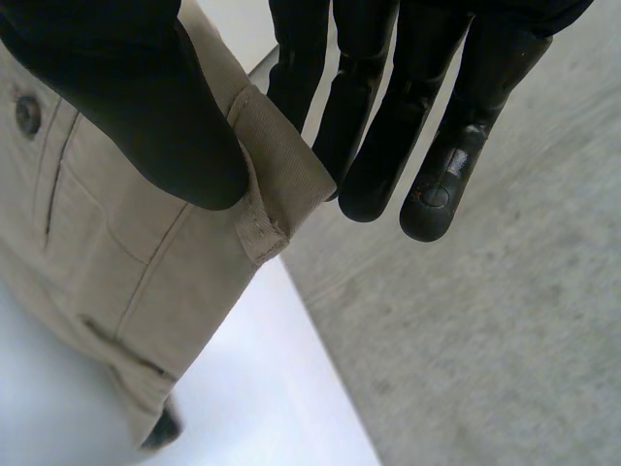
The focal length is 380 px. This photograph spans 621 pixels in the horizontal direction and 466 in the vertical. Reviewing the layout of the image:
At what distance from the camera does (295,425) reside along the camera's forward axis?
560mm

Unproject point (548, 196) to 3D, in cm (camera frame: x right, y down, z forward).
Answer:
(38.3, -5.3, 60.1)

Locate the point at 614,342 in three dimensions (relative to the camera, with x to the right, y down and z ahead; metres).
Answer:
(0.436, 0.159, 0.537)

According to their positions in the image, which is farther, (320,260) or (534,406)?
(320,260)

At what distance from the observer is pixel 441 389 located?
25.36 inches

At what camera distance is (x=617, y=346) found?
0.534m

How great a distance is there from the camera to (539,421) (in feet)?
1.863

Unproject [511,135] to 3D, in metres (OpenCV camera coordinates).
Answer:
(0.345, -0.159, 0.640)

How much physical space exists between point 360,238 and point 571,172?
0.365 meters

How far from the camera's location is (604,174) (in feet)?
1.861

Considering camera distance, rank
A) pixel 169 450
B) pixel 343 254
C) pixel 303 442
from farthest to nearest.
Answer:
pixel 343 254, pixel 303 442, pixel 169 450

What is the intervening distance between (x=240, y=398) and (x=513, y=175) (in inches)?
21.67

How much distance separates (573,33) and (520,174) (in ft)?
0.785

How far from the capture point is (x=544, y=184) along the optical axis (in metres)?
0.606

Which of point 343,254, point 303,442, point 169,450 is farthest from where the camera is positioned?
point 343,254

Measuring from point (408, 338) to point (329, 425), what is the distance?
20.1 cm

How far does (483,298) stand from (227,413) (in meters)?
0.437

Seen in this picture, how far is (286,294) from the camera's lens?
0.768 m

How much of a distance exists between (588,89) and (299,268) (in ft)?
1.946

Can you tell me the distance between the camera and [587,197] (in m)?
0.575

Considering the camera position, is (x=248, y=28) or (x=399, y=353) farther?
(x=248, y=28)

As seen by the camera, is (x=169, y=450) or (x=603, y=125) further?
(x=603, y=125)

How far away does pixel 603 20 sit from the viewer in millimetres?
592
